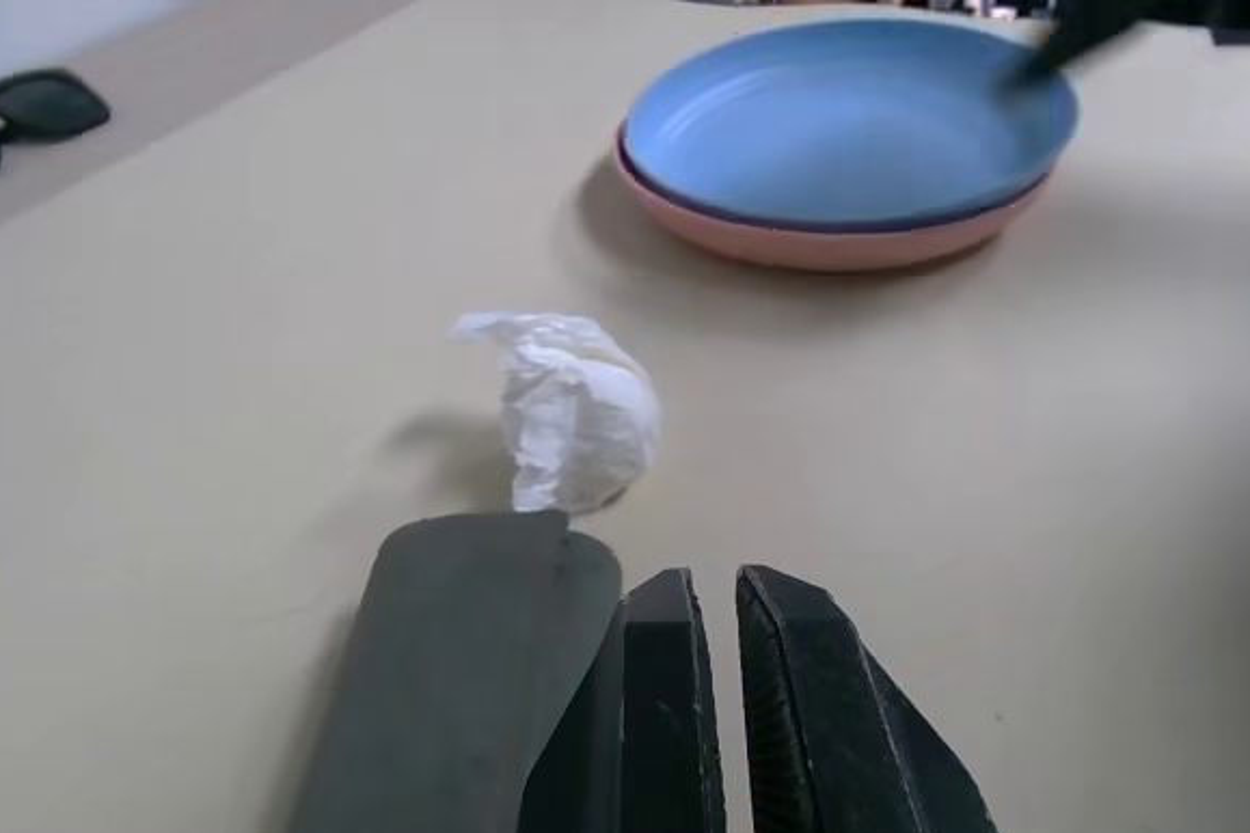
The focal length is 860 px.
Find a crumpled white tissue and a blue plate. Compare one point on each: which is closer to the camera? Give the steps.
Crumpled white tissue: pixel (566, 408), depth ≈ 22.9 cm
Blue plate: pixel (851, 119), depth ≈ 39.5 cm
Depths: 22.9 < 39.5
Answer: crumpled white tissue
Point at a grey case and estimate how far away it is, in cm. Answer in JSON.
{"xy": [430, 732], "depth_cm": 16.9}
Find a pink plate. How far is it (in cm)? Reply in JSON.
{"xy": [808, 236], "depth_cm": 30.7}
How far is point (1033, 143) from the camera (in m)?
0.34
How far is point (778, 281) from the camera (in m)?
0.32
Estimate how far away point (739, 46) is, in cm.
42.0
